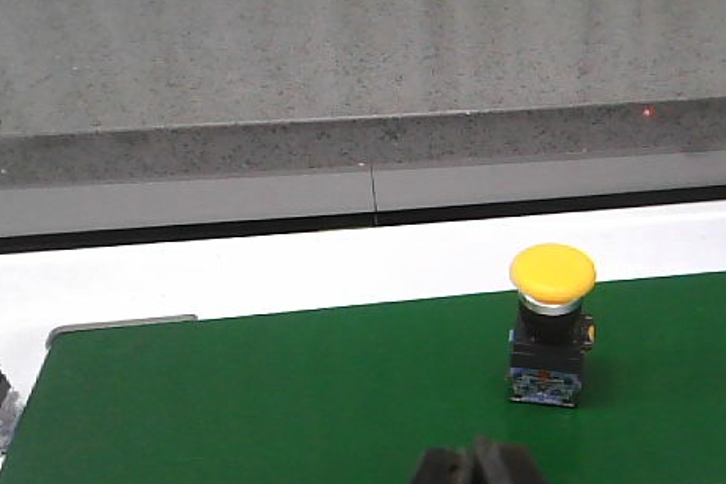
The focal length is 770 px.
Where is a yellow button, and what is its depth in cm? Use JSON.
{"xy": [555, 275], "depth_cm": 32.6}
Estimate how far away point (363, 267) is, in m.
0.574
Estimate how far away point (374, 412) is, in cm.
37.5
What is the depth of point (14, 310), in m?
0.540
